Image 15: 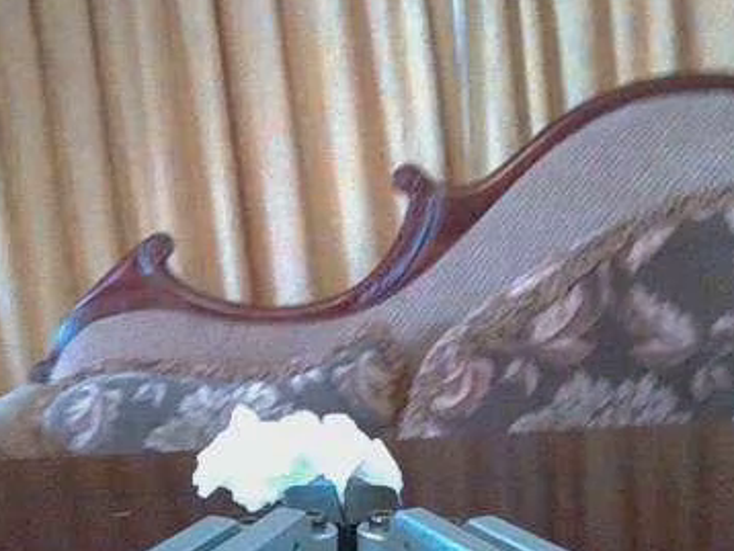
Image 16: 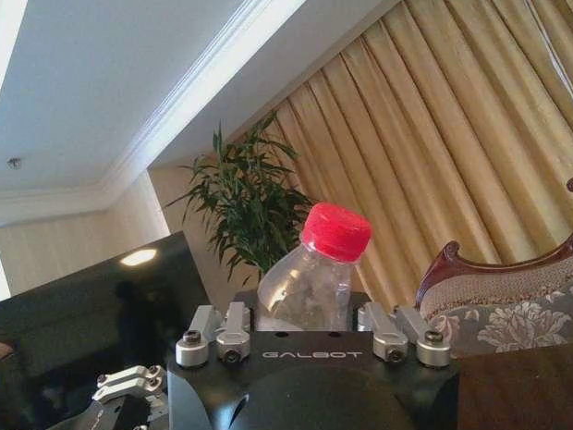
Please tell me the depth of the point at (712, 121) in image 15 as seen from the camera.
Close to 1.55 m.
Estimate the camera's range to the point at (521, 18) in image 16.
I'd estimate 1.90 m.
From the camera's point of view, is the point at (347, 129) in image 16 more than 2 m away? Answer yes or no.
yes
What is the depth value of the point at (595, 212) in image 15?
Close to 1.54 m.
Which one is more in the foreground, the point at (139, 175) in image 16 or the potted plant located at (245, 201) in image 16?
Going with the potted plant located at (245, 201) in image 16.
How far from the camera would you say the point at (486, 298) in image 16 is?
Maybe 1.54 m.
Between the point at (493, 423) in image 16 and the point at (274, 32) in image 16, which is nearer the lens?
The point at (493, 423) in image 16 is in front.
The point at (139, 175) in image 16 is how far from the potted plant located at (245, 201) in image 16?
About 1.17 m apart.
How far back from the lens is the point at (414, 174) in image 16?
Its depth is about 2.36 m.
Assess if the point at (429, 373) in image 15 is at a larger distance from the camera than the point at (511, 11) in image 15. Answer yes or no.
no
